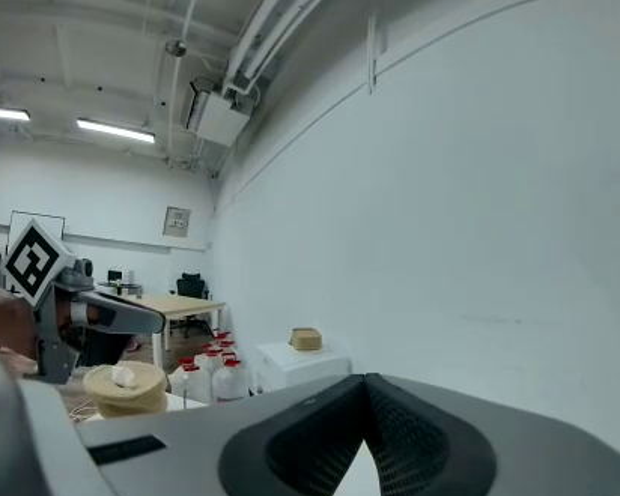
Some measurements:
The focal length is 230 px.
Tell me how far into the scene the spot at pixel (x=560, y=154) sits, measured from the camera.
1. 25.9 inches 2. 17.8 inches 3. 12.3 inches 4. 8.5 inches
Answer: 3
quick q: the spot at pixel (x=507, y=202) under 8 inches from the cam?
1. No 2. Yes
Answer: 1
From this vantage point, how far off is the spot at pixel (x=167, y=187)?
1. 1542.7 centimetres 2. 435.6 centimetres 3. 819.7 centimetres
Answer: 2
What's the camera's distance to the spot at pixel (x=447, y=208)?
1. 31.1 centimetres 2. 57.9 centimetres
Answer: 2
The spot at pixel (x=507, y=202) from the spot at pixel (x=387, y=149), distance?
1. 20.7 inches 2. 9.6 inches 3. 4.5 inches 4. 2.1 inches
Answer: 1
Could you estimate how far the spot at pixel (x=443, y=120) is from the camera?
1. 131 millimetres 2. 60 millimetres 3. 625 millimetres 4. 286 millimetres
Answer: 3
